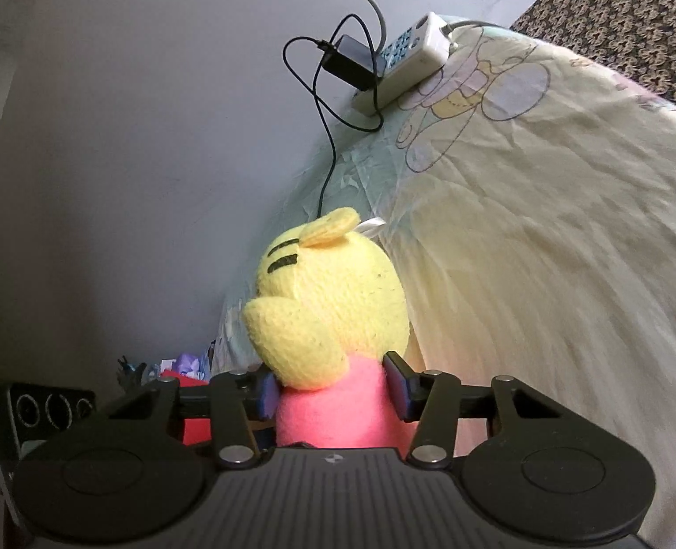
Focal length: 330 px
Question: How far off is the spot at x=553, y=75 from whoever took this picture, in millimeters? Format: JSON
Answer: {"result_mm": 136}

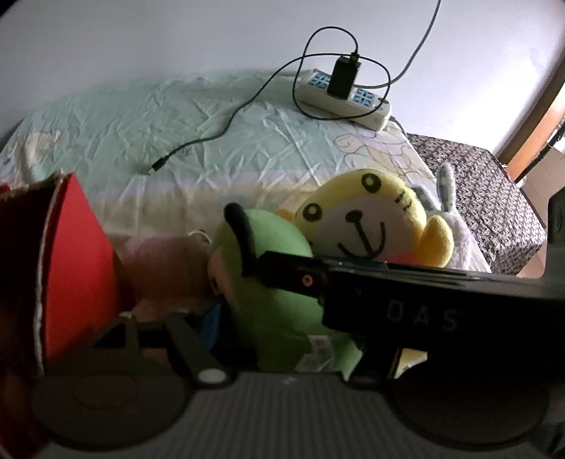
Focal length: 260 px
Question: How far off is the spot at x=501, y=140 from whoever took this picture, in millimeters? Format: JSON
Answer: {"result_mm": 823}

